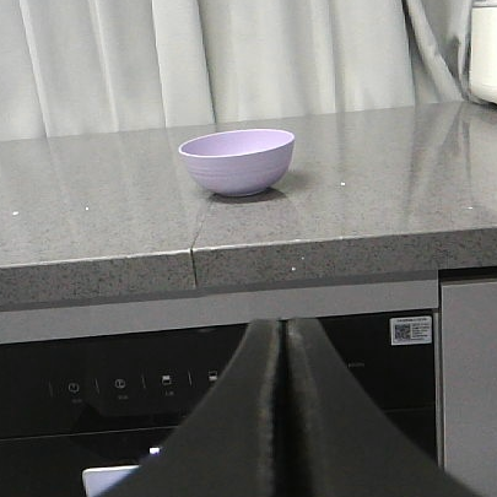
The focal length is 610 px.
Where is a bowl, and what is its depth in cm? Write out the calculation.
Position in the image: (232, 162)
Edge pixels: (184, 162), (288, 162)
Span in the image = 288 - 184 = 104 px
Physical span ~ 11.4 cm
Depth = focal length * physical span / span in the image = 610 * 11.4 / 104 = 66.9 cm
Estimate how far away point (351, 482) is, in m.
0.067
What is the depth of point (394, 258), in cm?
55.3
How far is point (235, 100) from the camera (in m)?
1.165
